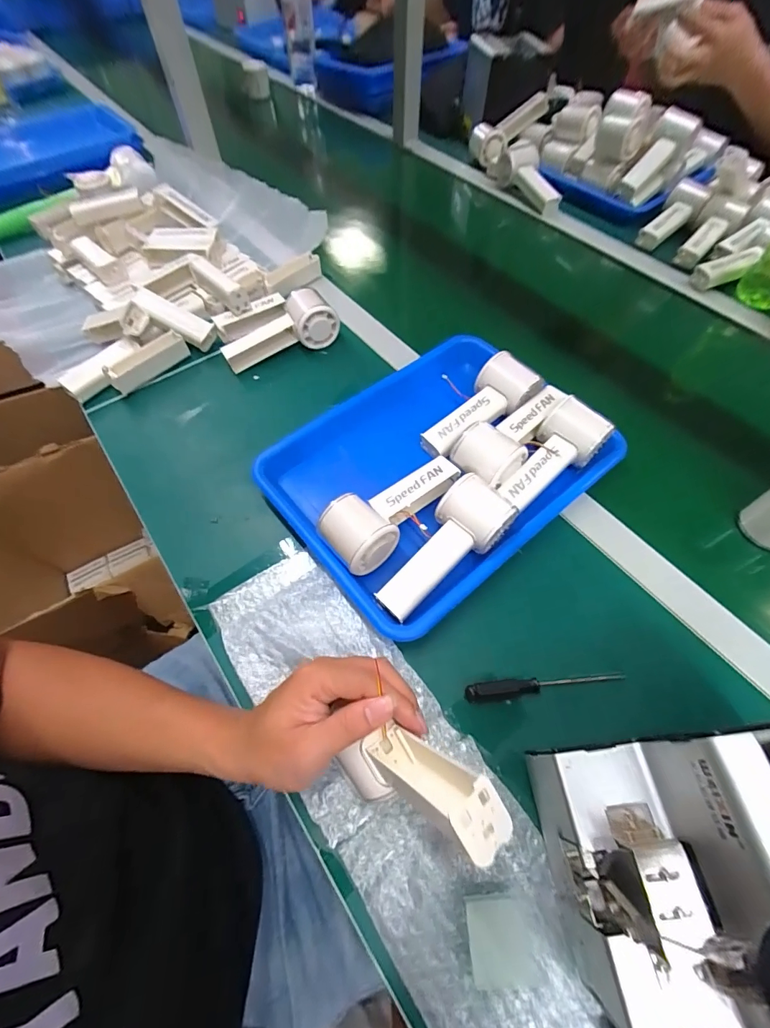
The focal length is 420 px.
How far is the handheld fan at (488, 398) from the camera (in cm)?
46.5
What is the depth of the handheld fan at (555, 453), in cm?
43.2
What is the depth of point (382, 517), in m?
0.38
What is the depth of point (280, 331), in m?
0.53
